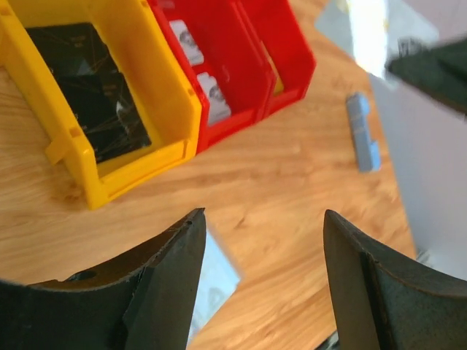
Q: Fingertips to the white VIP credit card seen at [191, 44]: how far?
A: roughly 333 millimeters
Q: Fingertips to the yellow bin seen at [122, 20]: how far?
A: roughly 264 millimeters
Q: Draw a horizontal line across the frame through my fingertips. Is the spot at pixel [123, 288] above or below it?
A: below
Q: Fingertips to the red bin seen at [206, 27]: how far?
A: roughly 335 millimeters
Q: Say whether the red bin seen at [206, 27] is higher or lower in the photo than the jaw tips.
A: higher
